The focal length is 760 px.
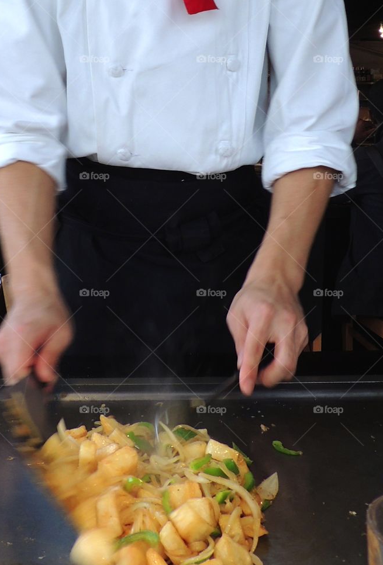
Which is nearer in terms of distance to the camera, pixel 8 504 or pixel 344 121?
pixel 8 504

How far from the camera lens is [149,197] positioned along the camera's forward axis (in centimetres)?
161

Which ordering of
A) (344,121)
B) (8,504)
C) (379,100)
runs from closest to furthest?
(8,504)
(344,121)
(379,100)

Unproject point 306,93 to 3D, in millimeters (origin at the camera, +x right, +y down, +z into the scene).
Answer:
(229, -377, 1503)

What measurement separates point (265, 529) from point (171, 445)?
0.24 meters

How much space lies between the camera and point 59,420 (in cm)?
147

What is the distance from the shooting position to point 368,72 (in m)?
11.4

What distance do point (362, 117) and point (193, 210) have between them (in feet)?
20.2

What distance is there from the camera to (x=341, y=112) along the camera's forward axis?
151cm

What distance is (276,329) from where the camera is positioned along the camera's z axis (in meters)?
1.15

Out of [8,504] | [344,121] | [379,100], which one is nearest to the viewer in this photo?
[8,504]

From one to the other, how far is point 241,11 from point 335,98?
29 centimetres

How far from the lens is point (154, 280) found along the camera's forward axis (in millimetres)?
1687

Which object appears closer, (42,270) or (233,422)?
(42,270)

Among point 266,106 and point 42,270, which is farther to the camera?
point 266,106

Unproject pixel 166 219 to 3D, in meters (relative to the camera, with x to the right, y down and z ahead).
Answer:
(-0.05, -0.14, 1.63)

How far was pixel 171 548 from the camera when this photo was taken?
3.48 feet

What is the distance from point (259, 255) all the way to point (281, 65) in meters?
0.50

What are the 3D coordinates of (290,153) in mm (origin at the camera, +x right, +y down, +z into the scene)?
(189, -245, 1437)

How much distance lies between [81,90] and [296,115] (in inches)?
17.4

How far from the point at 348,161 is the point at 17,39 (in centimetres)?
68

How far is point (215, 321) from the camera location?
1745 millimetres

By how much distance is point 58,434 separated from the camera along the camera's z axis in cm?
136
